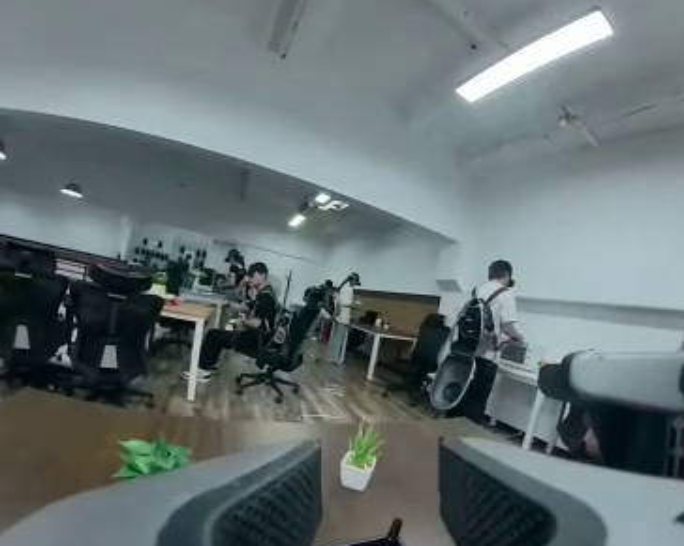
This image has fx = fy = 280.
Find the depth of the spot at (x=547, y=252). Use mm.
2477
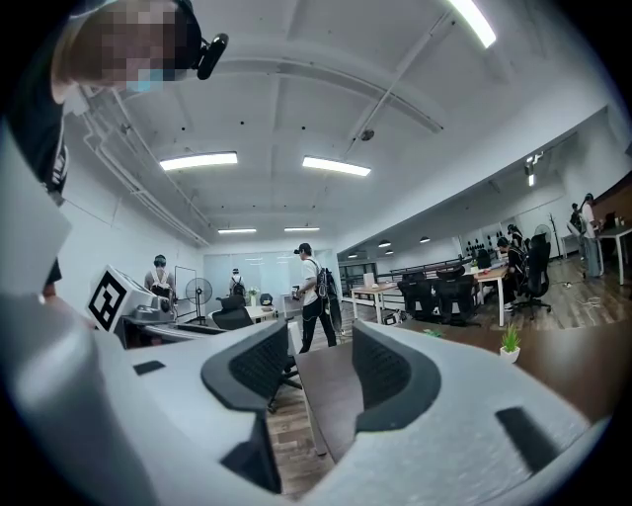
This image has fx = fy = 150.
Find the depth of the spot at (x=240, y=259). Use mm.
5268
